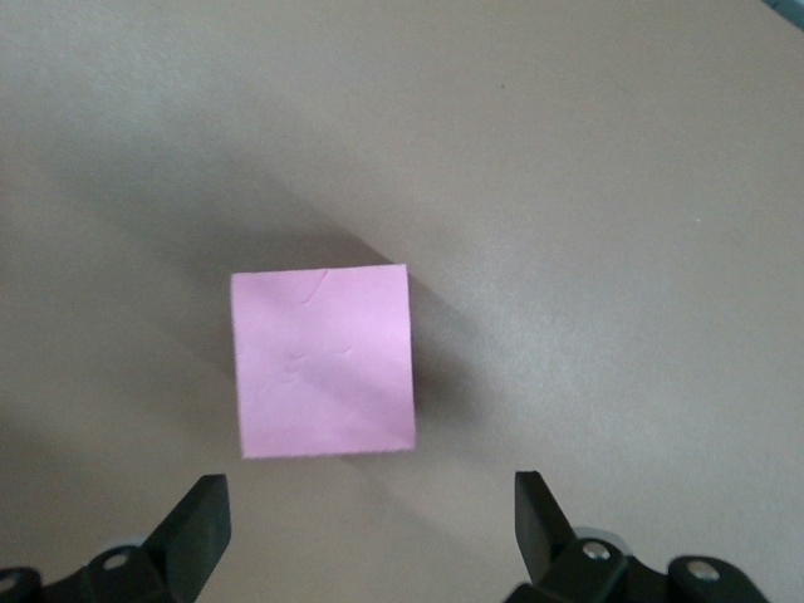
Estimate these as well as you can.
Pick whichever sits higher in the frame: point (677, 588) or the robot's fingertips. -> the robot's fingertips
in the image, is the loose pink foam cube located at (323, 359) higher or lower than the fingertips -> higher
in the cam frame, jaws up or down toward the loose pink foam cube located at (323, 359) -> up
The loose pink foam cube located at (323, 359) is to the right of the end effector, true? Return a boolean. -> false
